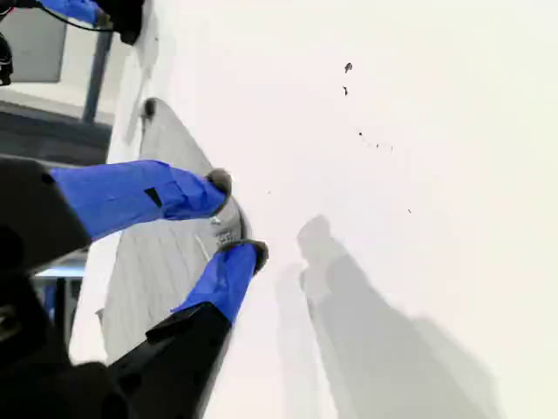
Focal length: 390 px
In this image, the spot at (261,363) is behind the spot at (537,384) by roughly 9.2 cm.
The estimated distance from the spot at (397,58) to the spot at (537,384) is 10.1 cm.
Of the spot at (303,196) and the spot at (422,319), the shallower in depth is the spot at (422,319).
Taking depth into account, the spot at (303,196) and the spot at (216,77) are 14.6 cm apart.
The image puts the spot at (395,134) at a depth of 12.7 cm.
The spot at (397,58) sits 13.1 cm from the camera.
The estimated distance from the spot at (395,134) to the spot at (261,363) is 11.4 cm.
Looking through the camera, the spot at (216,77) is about 27.1 cm away.
